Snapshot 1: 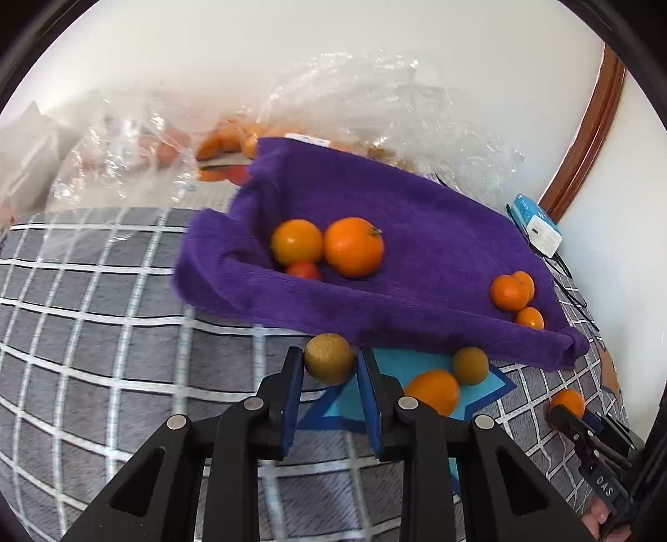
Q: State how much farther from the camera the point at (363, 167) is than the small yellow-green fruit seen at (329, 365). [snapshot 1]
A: 0.152 meters
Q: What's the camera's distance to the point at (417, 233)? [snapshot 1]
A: 0.246 meters
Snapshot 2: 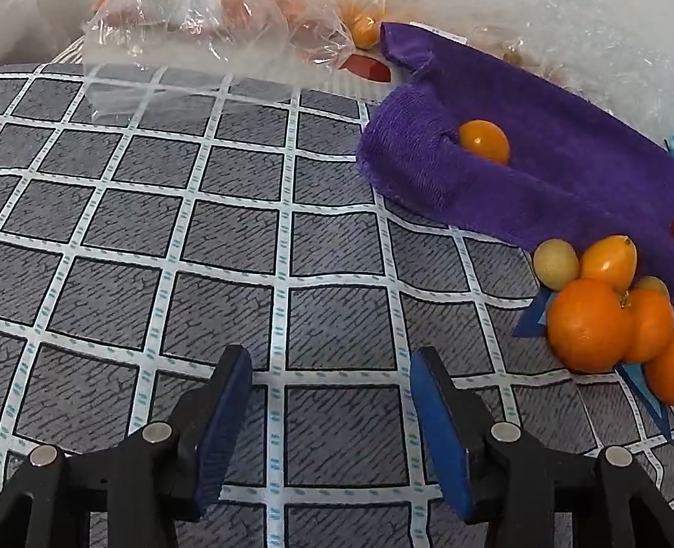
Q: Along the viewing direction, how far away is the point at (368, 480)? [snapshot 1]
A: 0.102 meters
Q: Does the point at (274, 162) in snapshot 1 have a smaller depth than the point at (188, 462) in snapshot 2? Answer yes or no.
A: no
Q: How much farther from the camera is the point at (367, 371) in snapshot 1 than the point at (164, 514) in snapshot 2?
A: 0.042 meters
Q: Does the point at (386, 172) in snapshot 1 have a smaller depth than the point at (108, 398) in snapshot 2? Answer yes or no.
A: no
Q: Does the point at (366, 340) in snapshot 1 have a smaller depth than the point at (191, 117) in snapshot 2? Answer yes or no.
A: yes
